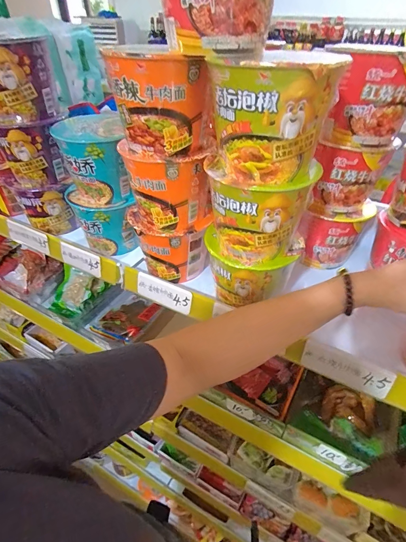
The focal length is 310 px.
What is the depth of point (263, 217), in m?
0.34
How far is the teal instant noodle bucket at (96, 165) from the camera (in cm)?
50.4
